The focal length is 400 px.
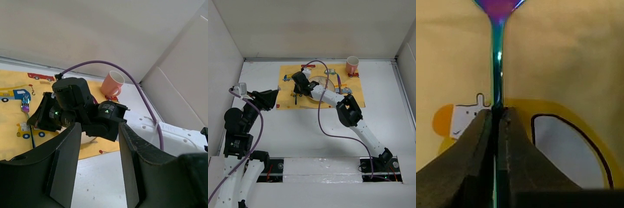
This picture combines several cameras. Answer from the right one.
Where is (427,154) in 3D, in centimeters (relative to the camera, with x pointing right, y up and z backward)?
(-3.9, -2.1, -17.1)

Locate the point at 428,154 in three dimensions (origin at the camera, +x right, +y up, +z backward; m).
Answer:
(-0.039, -0.021, -0.171)

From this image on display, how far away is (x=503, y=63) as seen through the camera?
5.87 inches

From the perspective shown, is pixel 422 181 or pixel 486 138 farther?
pixel 486 138

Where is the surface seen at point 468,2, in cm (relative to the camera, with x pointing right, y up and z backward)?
(-2.0, 3.9, -15.0)

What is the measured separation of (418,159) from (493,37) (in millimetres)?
65

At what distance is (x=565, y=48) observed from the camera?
0.14 metres

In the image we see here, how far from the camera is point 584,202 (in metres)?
0.03

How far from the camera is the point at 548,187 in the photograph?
80 millimetres

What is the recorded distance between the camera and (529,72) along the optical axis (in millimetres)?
146

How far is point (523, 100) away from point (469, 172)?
2.52 inches

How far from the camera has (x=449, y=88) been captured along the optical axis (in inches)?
6.33

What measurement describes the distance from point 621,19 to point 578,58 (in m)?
0.02

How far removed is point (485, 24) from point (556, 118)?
0.144 ft

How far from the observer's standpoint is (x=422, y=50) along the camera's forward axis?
16.2cm

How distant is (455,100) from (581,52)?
0.06m

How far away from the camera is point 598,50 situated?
0.442 feet

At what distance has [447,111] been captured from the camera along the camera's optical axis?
163mm
